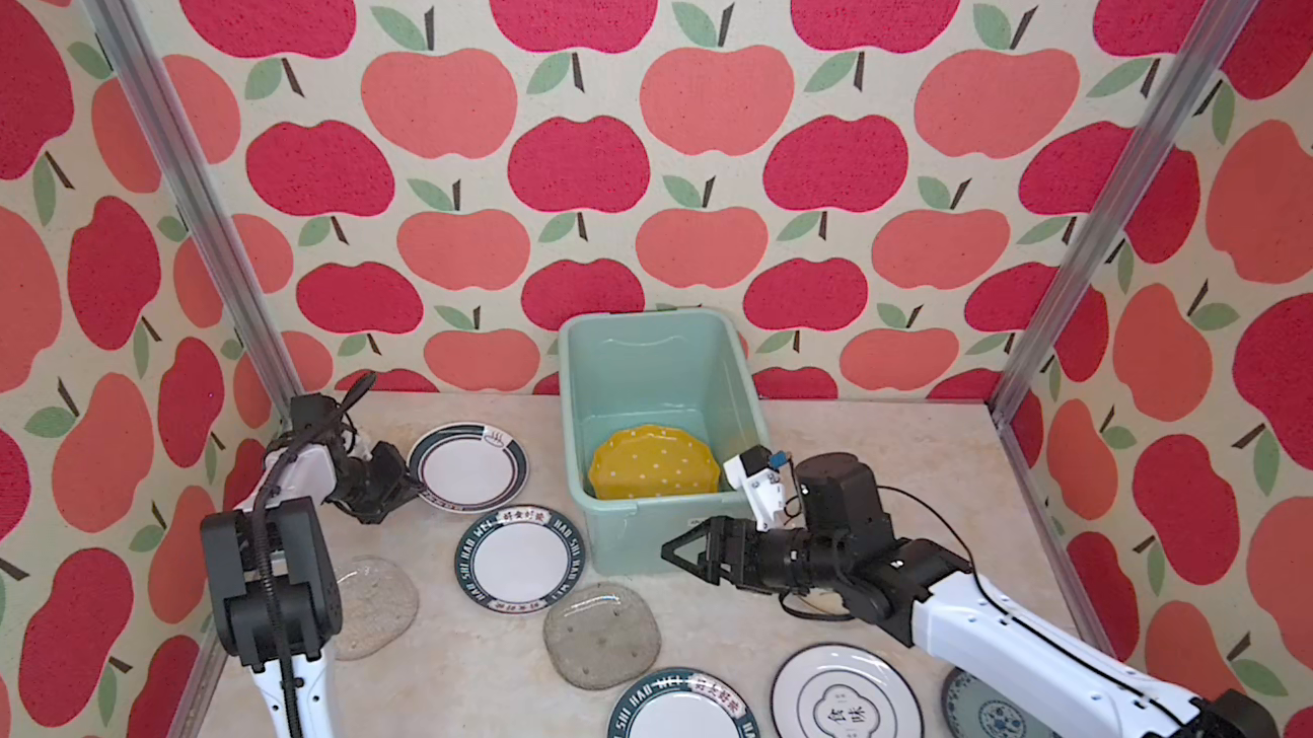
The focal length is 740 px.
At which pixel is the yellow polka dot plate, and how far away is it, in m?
(636, 463), 1.141 m
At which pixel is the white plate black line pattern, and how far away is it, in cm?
(846, 715), 89.5 cm
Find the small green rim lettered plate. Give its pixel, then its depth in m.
(524, 557), 1.039 m
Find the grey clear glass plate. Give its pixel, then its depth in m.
(599, 634), 0.974 m
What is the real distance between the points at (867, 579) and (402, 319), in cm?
82.4
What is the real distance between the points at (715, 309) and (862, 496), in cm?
55.8
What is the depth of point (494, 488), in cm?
112.1
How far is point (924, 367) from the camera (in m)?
1.225
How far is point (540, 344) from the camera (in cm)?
118.1
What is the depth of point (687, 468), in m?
1.135
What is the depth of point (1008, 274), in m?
1.081
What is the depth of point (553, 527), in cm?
106.6
